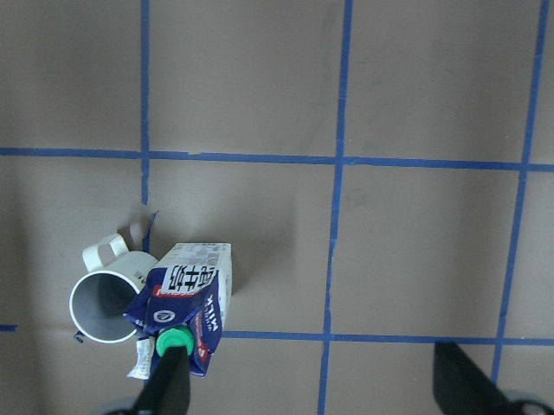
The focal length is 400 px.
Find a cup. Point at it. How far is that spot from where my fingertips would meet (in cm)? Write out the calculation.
Where the fingertips would meet: at (308, 352), depth ≈ 16.0 cm
Cup: at (118, 270), depth ≈ 44.3 cm
Forward = object depth - fingertip depth = 44.3 - 16.0 = 28.3 cm
Right of the fingertips ≈ -18.8 cm
Down from the fingertips ≈ 1.1 cm
Distance = √(forward² + right² + down²) = √(28.3² + (-18.8)² + 1.1²) = 34.0 cm
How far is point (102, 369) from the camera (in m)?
0.555
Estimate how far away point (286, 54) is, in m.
0.486
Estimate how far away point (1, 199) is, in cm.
51.4
